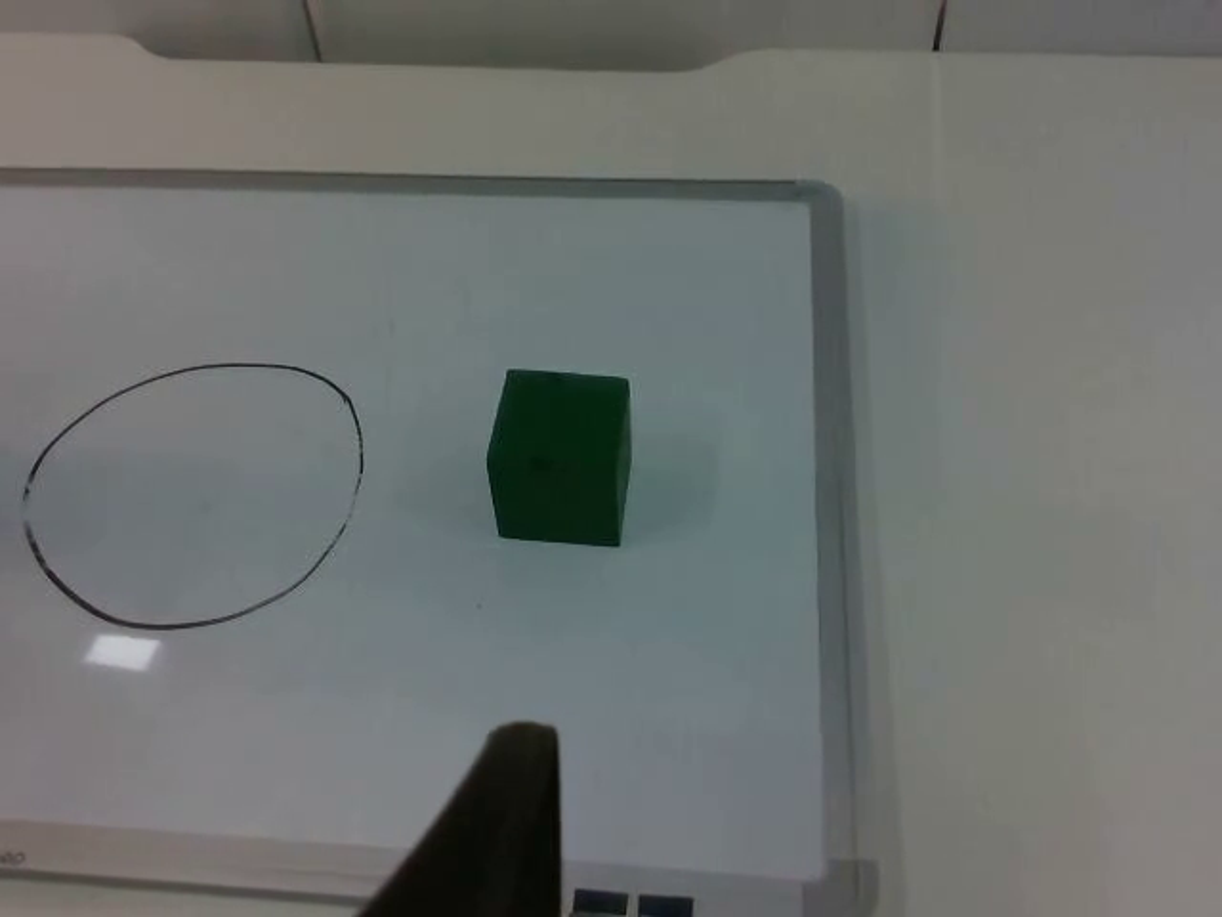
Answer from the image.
> If x-coordinates increased from the right edge toward the left edge, would the green cube at column 562, row 430 have a higher x-coordinate than the black circle at column 205, row 367?
[A] yes
[B] no
B
> Rotate this picture by 180°. Which side is the drawn circle at column 193, row 497 on relative to the green cube at column 562, row 430, right or left?
[A] left
[B] right
B
